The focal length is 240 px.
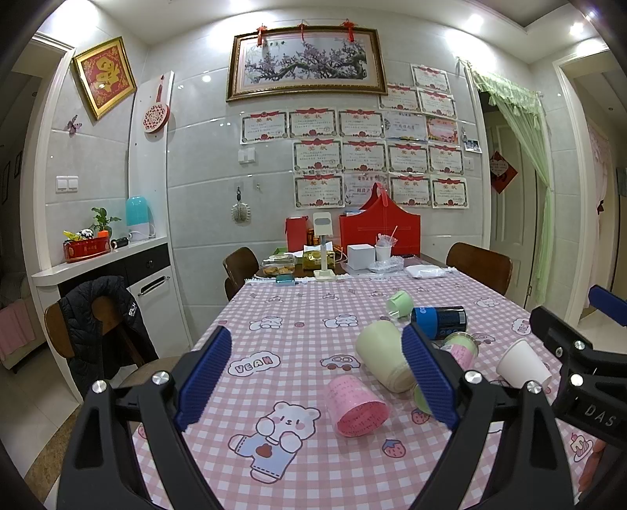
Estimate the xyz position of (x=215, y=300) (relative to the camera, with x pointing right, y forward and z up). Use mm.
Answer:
(-646, 1454, -243)

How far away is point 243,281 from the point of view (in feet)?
2.999

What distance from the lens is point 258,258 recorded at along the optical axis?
1.392 metres

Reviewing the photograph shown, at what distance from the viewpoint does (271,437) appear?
0.785ft

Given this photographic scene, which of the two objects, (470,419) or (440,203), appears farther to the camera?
(440,203)

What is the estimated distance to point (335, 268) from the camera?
994mm

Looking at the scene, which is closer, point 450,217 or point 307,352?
point 307,352

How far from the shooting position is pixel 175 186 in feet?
4.216

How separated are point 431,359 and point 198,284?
1.570 m

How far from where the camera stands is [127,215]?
1132 mm

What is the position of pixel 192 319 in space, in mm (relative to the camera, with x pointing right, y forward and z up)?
(-854, 1488, -397)

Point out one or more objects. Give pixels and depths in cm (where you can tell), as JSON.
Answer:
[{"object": "black jacket", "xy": [82, 324]}, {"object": "pink cup", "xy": [357, 404], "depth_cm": 22.9}]

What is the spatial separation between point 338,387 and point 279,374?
0.450 feet

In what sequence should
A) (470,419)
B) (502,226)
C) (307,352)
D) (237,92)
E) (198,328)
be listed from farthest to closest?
(502,226) > (198,328) > (237,92) > (307,352) > (470,419)

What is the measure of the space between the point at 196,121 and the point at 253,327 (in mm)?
1364

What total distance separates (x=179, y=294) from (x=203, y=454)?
145.5 cm

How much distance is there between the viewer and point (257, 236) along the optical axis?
1.365 meters

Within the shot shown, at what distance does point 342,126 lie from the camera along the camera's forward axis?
1222 mm
